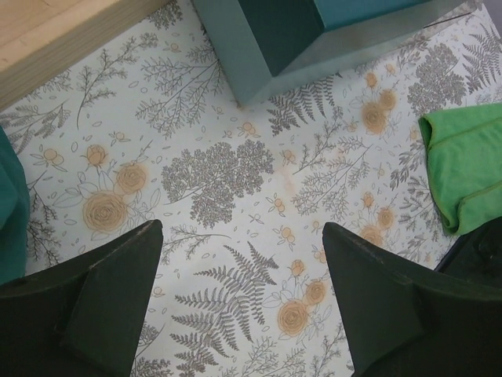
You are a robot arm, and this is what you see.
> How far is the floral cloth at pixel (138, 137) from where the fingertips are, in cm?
20.8 centimeters
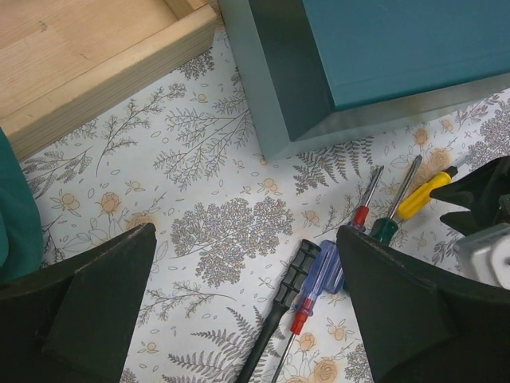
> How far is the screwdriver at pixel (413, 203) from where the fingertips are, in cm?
28.6 centimeters
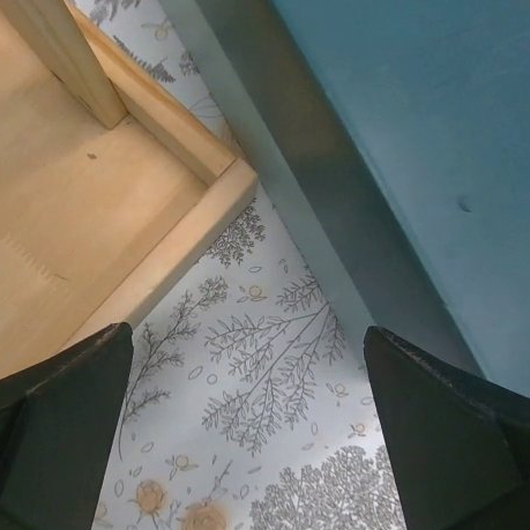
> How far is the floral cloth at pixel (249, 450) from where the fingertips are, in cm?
16.4 centimeters
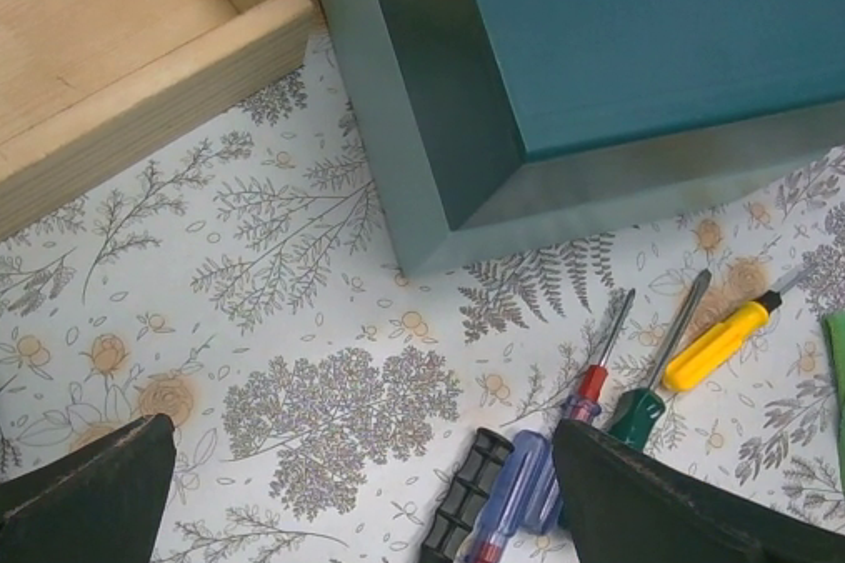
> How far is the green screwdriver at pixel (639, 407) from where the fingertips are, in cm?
27.1 centimeters
